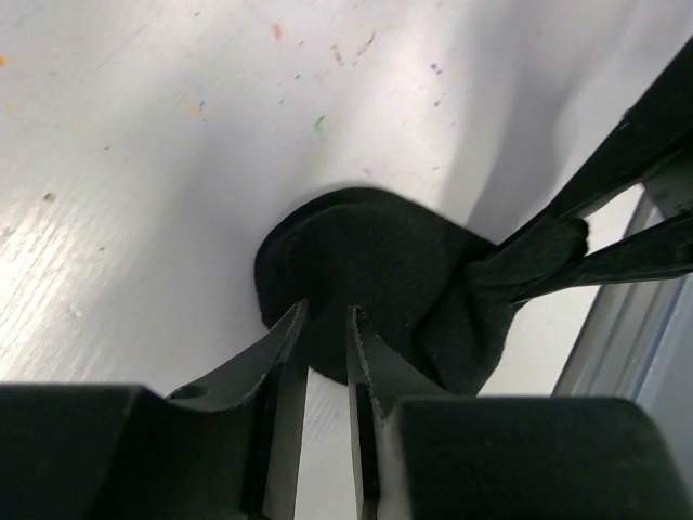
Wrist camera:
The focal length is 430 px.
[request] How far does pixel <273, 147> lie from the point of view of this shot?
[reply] 172mm
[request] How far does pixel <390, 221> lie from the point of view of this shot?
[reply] 187mm
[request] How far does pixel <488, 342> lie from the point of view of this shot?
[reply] 188mm
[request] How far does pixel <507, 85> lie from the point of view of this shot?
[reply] 223mm
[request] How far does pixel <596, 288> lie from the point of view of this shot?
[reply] 275mm
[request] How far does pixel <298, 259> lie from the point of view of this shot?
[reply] 171mm
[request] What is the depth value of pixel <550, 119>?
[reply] 240mm
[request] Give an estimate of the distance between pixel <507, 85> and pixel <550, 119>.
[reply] 38mm
